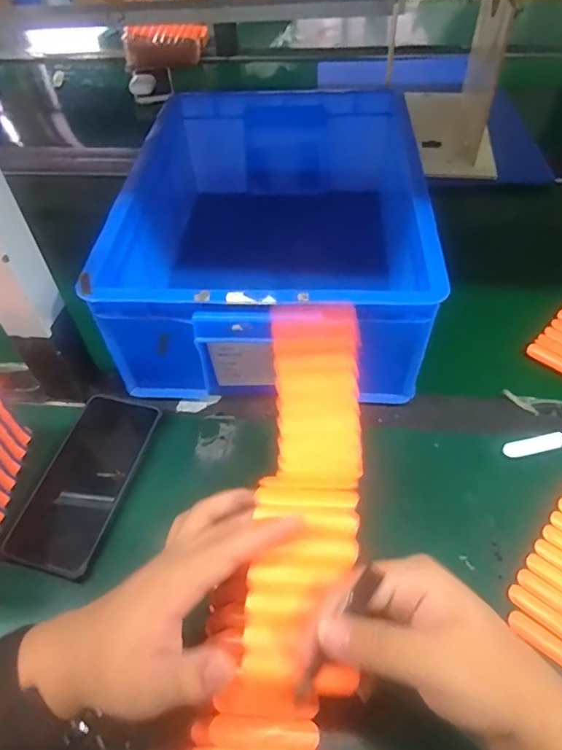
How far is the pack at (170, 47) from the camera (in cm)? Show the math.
Edge pixels: (122, 40), (209, 36)
True size ~ 18.9 cm
Size in pixels = sqrt((209 - 122)**2 + (40 - 36)**2) = 87 px
Focal length ~ 520 px
Distance = focal length * true size / size in pixels = 520 * 18.9 / 87 = 113.0 cm
